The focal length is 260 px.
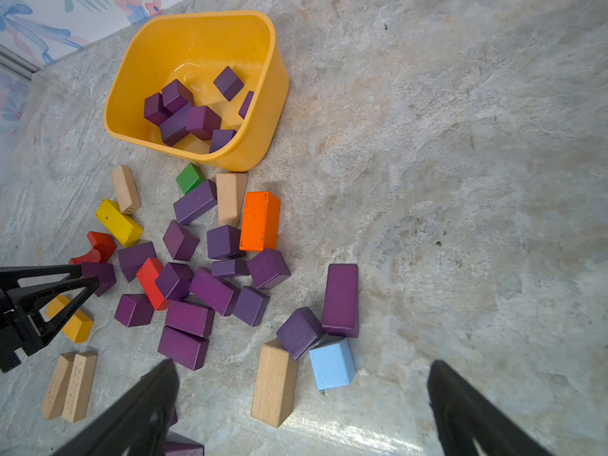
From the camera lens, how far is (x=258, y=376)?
25.4 cm

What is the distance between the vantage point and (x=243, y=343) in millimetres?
300

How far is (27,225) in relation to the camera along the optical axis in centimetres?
51.8

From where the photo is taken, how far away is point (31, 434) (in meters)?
0.394

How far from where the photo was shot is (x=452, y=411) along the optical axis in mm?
75

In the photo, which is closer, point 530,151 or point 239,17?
point 530,151

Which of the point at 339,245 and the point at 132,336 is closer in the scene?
the point at 339,245

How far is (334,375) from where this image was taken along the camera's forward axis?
0.755ft

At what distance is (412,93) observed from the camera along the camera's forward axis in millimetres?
284

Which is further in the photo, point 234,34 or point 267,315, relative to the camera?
point 234,34

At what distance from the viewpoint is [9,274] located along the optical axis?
0.941 feet

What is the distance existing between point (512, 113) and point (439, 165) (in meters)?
0.078

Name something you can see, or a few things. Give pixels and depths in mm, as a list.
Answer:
- yellow storage bin (271, 98): 299 mm

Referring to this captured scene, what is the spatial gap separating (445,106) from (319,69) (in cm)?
16.3

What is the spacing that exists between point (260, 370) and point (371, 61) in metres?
0.349

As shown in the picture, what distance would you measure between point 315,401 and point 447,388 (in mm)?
215

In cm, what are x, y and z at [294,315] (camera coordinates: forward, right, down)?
(25.4, -1.0, 8.1)

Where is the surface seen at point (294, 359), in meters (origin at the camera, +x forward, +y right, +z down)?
(0.246, -0.010, 0.117)
